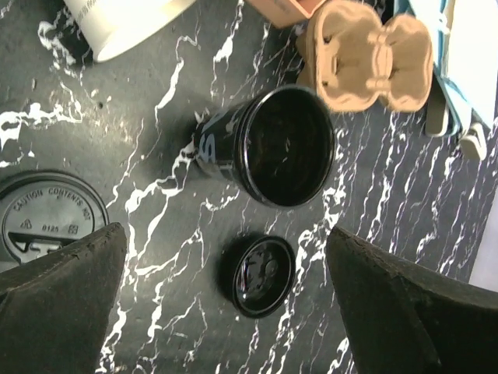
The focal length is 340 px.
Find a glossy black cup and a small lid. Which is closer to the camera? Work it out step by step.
Glossy black cup: pixel (284, 144), depth ≈ 29.3 cm
Small lid: pixel (261, 274), depth ≈ 37.3 cm
Comparison: 29.3 < 37.3
Closer: glossy black cup
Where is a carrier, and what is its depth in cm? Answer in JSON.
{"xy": [366, 54], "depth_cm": 36.2}
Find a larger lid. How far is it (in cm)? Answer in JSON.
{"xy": [35, 218], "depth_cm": 23.6}
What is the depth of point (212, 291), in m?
0.346
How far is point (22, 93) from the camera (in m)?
0.234
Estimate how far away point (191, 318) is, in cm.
33.7
